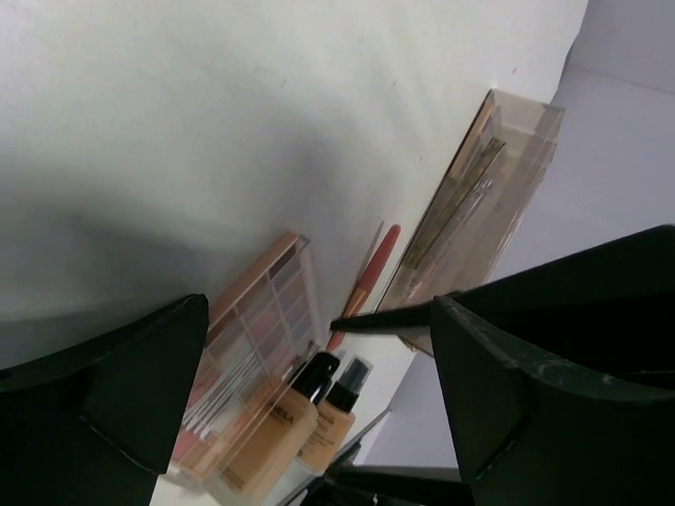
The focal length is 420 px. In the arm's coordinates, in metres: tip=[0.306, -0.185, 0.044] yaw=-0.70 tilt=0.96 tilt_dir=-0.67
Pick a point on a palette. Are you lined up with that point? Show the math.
Palette: pixel (264, 322)
Spot straight below the gripper: (240, 259)
Offset right in the image ≈ -0.001 m
Offset up in the image ≈ -0.041 m
Image right, in the arm's axes = (cos(yaw), sin(yaw)) = (cos(-0.70), sin(-0.70)) = (0.765, -0.644)
Image up, in the arm's axes = (-sin(yaw), cos(yaw)) = (0.644, 0.765)
Move = offset right × image right + offset up × image up = -0.001 × (0.765, -0.644) + (-0.041) × (0.644, 0.765) = (-0.027, -0.031) m
Target = tip + move = (0.306, -0.185) + (-0.027, -0.031) = (0.279, -0.216) m
Length of the move = √((-0.027)² + (-0.031)²) = 0.041 m
Lined up (within 0.02 m)? 0.041 ≥ 0.02, so no
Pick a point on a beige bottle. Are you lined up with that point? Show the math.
Beige bottle: pixel (335, 416)
Spot straight below the gripper: (240, 259)
Offset right in the image ≈ 0.031 m
Offset up in the image ≈ -0.204 m
Image right, in the arm's axes = (cos(yaw), sin(yaw)) = (cos(-0.70), sin(-0.70)) = (0.765, -0.644)
Image up, in the arm's axes = (-sin(yaw), cos(yaw)) = (0.644, 0.765)
Move = offset right × image right + offset up × image up = 0.031 × (0.765, -0.644) + (-0.204) × (0.644, 0.765) = (-0.108, -0.176) m
Target = tip + move = (0.306, -0.185) + (-0.108, -0.176) = (0.198, -0.361) m
Length of the move = √((-0.108)² + (-0.176)²) = 0.206 m
Lined up (within 0.02 m)? 0.206 ≥ 0.02, so no
